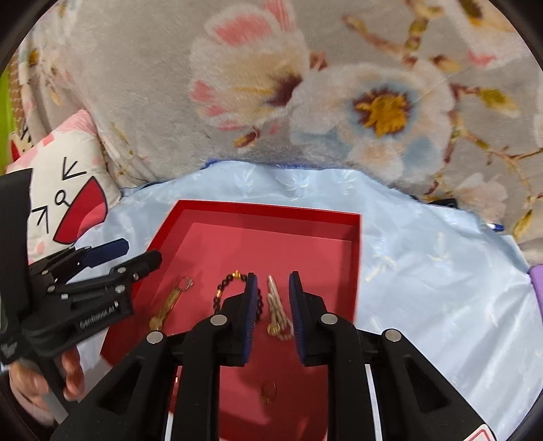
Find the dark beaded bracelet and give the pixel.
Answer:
(234,291)

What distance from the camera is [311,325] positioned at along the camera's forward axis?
76 mm

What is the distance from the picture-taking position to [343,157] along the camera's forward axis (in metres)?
0.27

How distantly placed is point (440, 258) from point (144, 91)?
0.49m

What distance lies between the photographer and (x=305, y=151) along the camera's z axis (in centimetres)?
28.9

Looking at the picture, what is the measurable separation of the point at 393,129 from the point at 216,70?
0.23m

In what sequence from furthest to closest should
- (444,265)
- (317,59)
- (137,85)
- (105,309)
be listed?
(137,85) → (444,265) → (317,59) → (105,309)

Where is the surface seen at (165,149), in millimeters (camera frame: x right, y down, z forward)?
(-208, -153, 350)

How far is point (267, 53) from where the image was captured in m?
0.17

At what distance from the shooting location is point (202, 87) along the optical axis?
229 mm

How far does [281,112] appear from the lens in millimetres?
241

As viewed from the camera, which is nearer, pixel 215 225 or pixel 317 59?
pixel 317 59

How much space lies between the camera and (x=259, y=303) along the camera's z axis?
215 millimetres

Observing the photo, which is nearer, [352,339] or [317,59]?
[352,339]

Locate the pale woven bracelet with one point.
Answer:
(276, 312)

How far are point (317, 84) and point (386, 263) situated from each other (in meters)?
0.22

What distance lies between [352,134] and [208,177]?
24.4 centimetres

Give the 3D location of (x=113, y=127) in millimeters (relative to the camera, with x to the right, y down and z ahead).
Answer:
(-343, -218, 316)

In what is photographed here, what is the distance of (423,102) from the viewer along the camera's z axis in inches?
6.19
